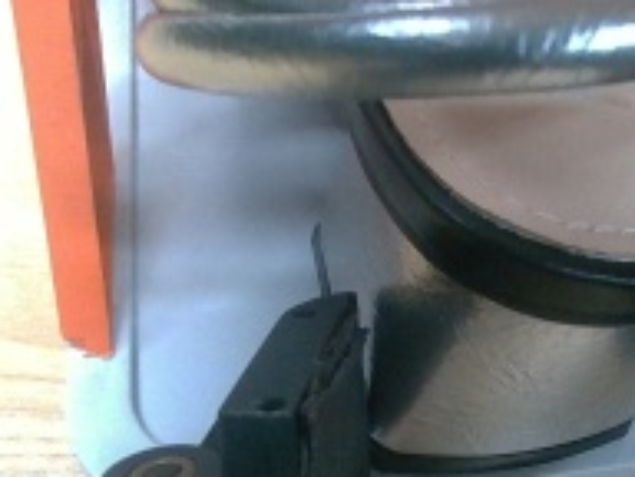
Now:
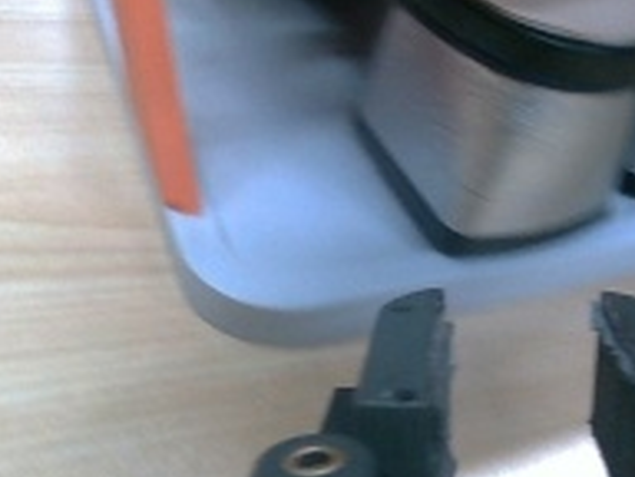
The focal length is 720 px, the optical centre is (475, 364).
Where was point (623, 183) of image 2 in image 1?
out of view
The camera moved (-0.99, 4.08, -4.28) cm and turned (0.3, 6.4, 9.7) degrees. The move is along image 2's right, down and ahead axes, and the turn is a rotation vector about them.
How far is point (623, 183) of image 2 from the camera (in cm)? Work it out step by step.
In image 1: out of view, so can't triangulate
Depth ≈ 18.8 cm
